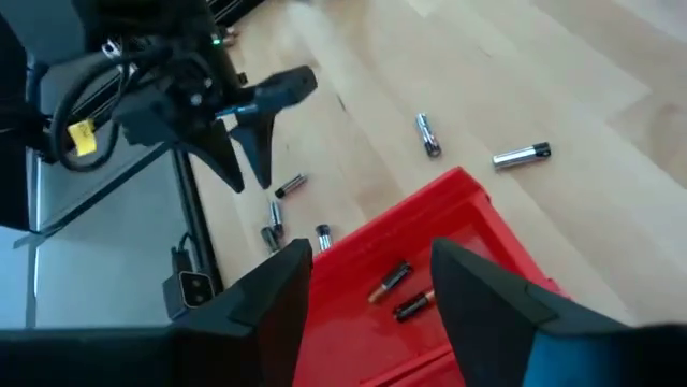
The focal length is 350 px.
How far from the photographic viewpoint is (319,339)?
344 mm

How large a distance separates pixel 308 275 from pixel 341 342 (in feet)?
0.89

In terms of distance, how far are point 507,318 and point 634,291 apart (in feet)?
0.92

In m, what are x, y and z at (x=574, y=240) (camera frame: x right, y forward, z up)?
(0.196, 0.292, -0.041)

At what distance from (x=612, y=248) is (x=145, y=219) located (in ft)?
6.32

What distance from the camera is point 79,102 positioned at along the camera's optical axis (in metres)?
0.67

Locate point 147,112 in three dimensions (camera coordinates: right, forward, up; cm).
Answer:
(-13.6, 24.2, 5.5)

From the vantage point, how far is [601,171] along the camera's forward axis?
303 millimetres

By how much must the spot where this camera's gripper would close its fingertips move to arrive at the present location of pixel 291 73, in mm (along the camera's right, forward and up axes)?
(-50, 164, 111)

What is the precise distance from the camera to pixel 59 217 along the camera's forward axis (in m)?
2.04

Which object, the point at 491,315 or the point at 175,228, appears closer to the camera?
the point at 491,315

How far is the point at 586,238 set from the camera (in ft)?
0.95

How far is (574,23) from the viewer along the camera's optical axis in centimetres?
36.1

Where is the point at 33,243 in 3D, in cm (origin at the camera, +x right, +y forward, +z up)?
(-184.6, 206.9, -31.2)

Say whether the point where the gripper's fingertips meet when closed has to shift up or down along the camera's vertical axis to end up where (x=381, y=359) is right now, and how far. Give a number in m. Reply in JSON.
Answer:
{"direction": "down", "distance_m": 0.134}

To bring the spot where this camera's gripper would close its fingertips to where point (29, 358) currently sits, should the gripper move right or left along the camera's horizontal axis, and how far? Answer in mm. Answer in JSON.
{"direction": "left", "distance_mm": 41}

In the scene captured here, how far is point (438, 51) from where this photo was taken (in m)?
0.41

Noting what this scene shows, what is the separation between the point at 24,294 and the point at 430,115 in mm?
2517

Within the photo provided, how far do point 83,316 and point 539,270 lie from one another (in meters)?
2.10

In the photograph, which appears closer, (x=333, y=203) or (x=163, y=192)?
(x=333, y=203)

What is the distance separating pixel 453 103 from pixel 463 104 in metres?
0.01

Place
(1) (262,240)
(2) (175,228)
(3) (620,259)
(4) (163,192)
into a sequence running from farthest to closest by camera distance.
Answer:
(4) (163,192) > (2) (175,228) > (1) (262,240) > (3) (620,259)

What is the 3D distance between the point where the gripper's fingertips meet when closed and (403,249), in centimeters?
21.1

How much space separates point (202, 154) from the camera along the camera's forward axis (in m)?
0.32

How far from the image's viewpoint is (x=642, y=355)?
0.134 feet

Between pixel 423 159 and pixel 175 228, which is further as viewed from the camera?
pixel 175 228

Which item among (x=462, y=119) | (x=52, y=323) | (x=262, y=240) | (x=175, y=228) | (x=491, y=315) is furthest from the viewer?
(x=52, y=323)
